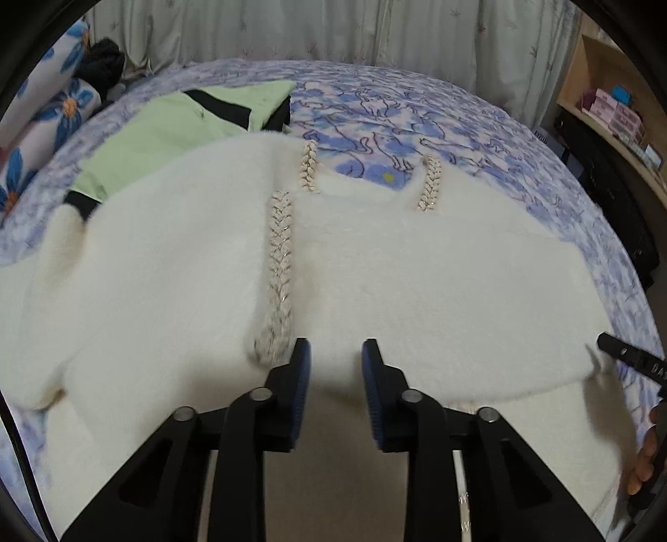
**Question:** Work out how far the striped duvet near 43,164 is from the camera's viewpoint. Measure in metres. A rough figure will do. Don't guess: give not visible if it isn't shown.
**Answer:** not visible

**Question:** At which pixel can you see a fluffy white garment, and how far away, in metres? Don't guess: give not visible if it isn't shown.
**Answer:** 417,271, 0.17 m

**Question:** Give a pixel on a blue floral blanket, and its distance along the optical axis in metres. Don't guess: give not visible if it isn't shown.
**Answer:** 417,109, 0.43 m

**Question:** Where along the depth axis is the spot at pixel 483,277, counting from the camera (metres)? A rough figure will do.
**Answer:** 0.17 m

